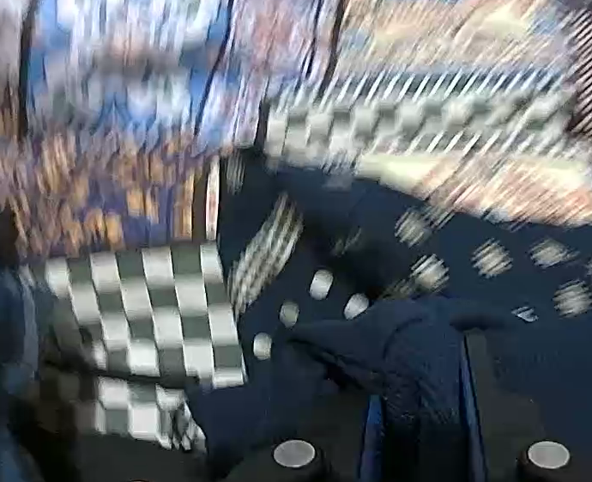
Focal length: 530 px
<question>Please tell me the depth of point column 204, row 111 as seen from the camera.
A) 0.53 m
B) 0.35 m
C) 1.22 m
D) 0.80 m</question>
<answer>B)</answer>
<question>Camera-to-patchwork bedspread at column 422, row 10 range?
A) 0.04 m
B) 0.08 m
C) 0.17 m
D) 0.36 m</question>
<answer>D)</answer>
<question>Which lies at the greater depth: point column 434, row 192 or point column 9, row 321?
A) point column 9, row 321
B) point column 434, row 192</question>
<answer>B)</answer>
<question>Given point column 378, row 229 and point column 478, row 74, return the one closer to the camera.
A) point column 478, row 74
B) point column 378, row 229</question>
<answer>B)</answer>
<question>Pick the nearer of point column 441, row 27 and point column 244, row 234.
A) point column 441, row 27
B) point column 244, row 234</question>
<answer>B)</answer>
